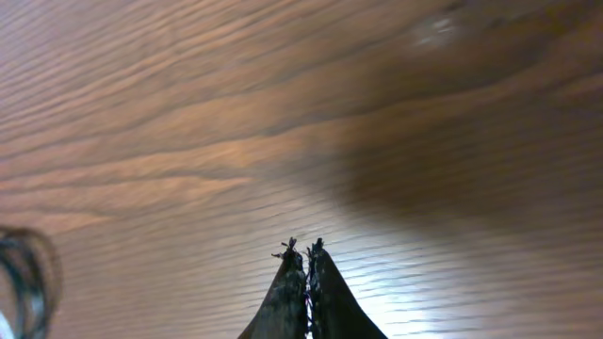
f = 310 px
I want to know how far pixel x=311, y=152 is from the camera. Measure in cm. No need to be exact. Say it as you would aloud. fifteen centimetres
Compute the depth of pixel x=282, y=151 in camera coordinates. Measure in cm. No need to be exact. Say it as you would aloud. sixteen centimetres
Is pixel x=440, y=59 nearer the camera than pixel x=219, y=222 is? yes
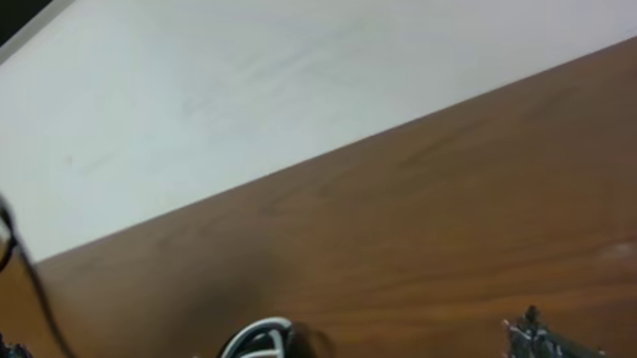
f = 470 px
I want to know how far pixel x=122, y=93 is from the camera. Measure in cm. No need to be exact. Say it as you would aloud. sixty-nine centimetres
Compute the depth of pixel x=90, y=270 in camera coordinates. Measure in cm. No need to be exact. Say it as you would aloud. seventy-five centimetres
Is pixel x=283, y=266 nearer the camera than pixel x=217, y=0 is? yes
